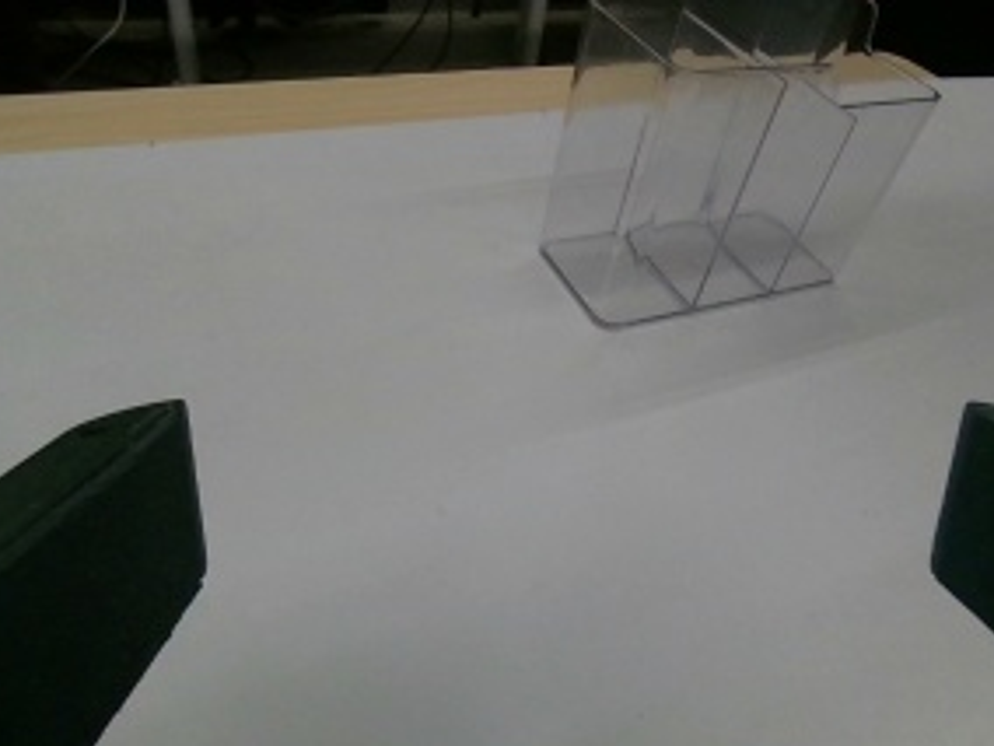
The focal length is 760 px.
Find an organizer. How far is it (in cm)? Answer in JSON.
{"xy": [743, 127], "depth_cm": 25.1}
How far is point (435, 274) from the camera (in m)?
0.303
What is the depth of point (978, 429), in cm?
8.6
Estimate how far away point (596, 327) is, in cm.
29.6
